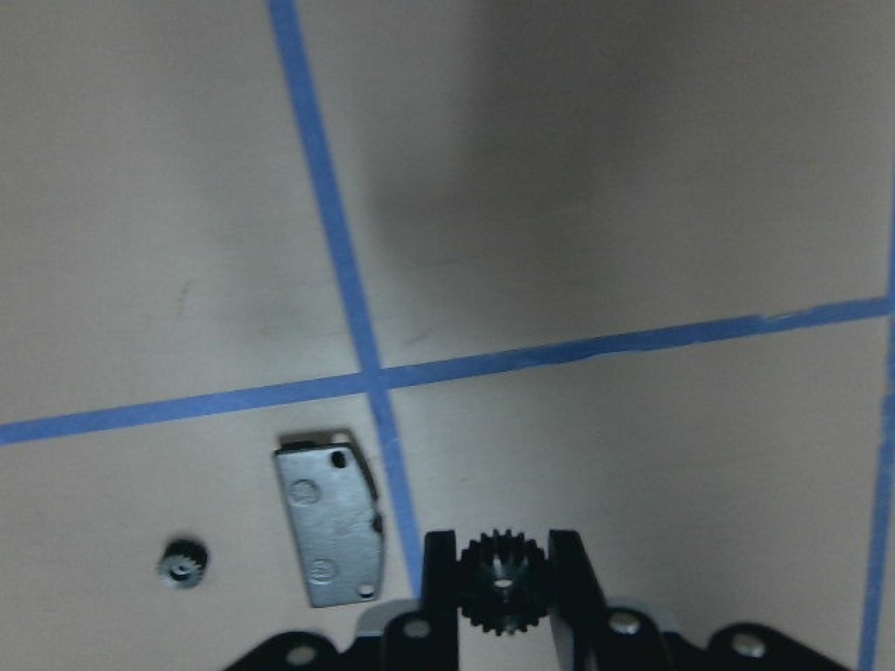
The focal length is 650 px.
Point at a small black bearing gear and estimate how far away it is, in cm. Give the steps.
Pixel: (505, 569)
Opposite edges: (504, 534), (504, 632)
Span in the image = 632 − 534 = 98 px
Physical span ≈ 2.2 cm
Depth = focal length × physical span / span in the image = 650 × 2.2 / 98 = 14.6 cm
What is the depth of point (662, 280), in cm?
28.2
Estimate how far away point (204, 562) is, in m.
0.314
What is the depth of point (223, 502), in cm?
30.7
